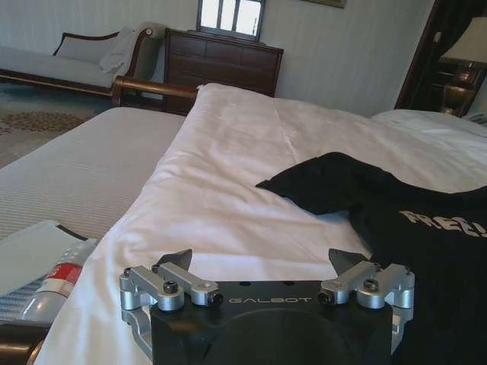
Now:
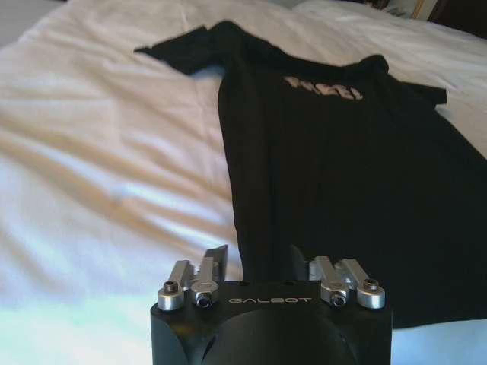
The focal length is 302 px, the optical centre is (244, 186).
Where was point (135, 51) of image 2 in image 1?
[257, 185]
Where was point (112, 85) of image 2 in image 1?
[251, 232]
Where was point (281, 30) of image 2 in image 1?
[376, 148]
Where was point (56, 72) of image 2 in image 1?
[202, 217]
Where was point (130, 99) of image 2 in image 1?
[270, 250]
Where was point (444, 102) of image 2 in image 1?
out of view
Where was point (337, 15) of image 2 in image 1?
[423, 124]
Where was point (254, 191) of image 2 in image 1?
out of view
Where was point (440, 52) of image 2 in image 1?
out of view
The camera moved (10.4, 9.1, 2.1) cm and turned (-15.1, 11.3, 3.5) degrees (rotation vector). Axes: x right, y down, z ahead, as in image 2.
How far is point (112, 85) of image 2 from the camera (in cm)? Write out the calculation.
Match in image 1: (251, 232)
Lens distortion: small
Without the rotation = (251, 232) rotated by (15.1, -11.3, -3.5) degrees = (191, 153)
Shift in x = 191 - 112 = 79 px
Pixels from centre = 191 - 244 = -53 px
Depth = (focal length · move right - pixels from centre · move ahead) / shift = (302 · 10.4 - (-53) · 2.1) / 79 = (3140.8 - (-111.3)) / 79 = 3252.1 / 79 = 41.2 cm
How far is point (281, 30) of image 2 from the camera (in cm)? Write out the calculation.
Match in image 1: (376, 148)
Lens distortion: small
Without the rotation = (376, 148) rotated by (15.1, -11.3, -3.5) degrees = (311, 61)
Shift in y = 61 - 30 = 31 px
Pixels from centre = 61 - 186 = -125 px
Depth = (focal length · move down - pixels from centre · move ahead) / shift = (302 · 9.1 - (-125) · 2.1) / 31 = (2748.2 - (-262.5)) / 31 = 3010.7 / 31 = 97.1 cm
